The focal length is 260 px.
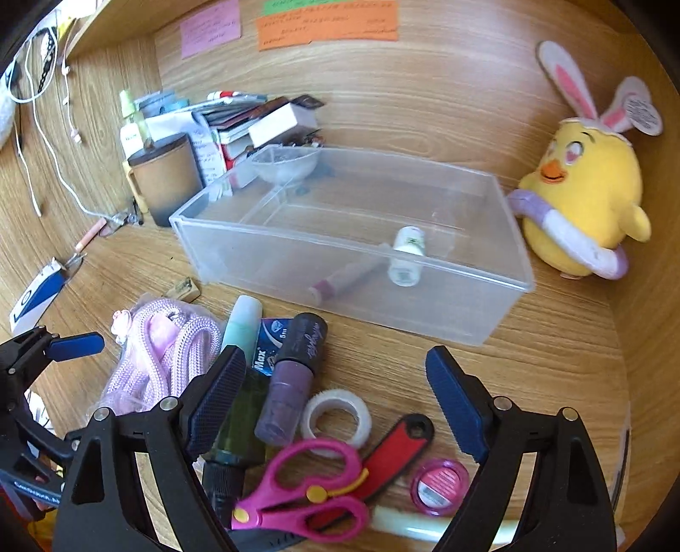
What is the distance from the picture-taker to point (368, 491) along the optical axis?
0.10m

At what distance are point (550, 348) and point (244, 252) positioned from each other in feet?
0.85

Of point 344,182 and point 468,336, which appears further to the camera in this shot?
point 344,182

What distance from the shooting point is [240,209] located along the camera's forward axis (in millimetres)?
255

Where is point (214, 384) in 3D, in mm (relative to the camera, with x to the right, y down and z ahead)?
(-43, 36, 81)

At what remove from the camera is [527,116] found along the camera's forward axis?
0.706 feet

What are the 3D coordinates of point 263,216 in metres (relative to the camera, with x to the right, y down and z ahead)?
(-0.083, -0.076, 0.292)

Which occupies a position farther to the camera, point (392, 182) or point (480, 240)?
point (392, 182)

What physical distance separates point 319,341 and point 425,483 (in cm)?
10.9

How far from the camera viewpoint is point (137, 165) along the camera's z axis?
0.759 feet

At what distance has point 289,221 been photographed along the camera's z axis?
293 millimetres

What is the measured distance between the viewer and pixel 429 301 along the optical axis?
0.15 meters

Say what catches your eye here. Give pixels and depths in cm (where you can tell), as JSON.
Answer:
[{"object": "pink-capped tube", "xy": [344, 278], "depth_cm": 16.5}, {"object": "small white bottle", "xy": [406, 259], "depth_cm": 13.5}, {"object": "clear plastic bin", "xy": [353, 297]}, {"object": "yellow chick plush", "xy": [582, 200]}]

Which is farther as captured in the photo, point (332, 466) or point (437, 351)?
point (332, 466)

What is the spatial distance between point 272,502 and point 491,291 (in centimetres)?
16.3

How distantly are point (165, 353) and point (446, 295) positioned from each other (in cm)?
18.7

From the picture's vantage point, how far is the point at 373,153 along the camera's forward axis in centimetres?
24.5

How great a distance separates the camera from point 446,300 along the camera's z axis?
0.15 meters
